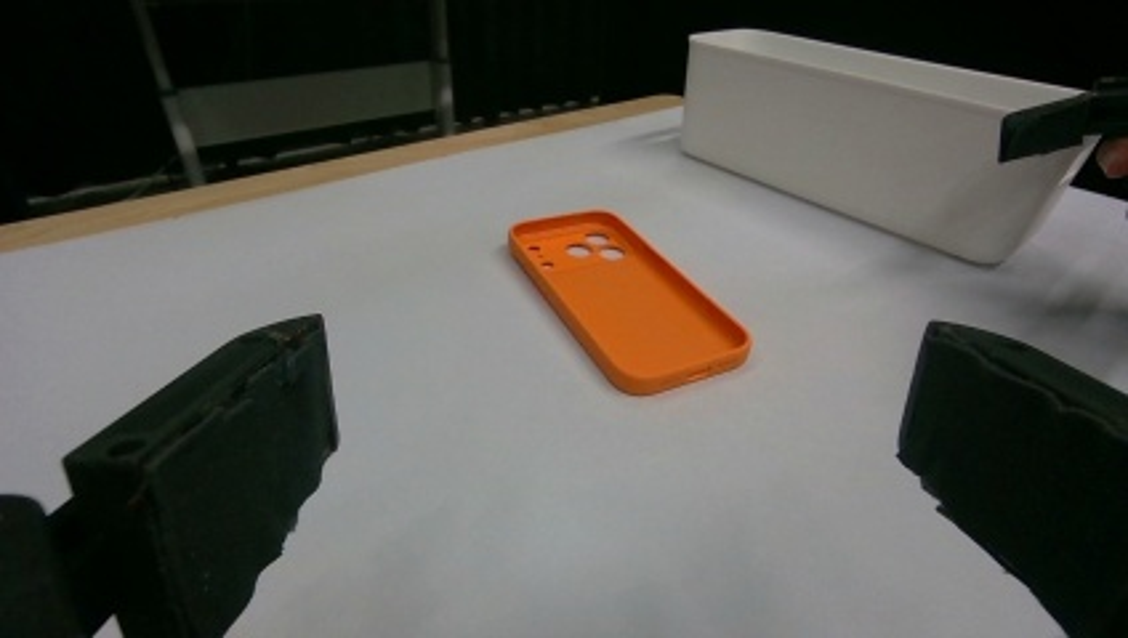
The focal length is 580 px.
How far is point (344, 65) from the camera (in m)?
1.835
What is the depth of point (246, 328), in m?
0.279
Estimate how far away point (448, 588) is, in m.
0.180
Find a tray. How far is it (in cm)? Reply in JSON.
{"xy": [863, 131], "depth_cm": 38.3}
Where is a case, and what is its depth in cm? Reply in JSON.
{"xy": [629, 293], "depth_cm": 31.9}
